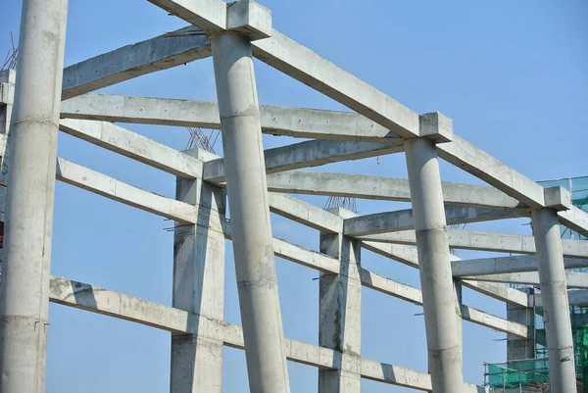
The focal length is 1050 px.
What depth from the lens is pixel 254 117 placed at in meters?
17.4

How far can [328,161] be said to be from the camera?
81.0 ft

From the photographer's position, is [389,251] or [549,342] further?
[389,251]

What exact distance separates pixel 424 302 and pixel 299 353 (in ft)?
19.7

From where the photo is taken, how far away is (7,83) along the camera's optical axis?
21.8 metres

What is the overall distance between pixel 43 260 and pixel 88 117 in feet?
25.9

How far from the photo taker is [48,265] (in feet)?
46.1

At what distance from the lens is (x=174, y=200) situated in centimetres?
2564

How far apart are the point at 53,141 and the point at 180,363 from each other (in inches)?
470

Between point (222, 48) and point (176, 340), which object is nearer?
point (222, 48)

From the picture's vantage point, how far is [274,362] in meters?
16.7

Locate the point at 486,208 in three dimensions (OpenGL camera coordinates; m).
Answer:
(5.01, -0.31, -27.23)

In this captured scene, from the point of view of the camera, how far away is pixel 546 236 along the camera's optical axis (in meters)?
27.7

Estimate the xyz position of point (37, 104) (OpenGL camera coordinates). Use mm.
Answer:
(-3485, 1253, -14227)

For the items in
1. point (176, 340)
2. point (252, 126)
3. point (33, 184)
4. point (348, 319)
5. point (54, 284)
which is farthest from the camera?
point (348, 319)

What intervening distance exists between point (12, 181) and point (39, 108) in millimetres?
1064

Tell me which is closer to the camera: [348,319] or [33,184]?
[33,184]

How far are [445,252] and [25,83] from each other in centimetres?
1113

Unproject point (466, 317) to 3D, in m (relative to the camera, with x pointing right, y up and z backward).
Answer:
(6.05, -4.22, -36.59)

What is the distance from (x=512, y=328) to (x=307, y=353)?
1381cm

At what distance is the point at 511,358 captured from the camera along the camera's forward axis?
134ft

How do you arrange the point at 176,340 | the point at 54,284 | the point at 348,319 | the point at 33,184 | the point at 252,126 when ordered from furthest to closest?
the point at 348,319
the point at 176,340
the point at 54,284
the point at 252,126
the point at 33,184

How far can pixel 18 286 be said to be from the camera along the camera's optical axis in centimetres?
1362
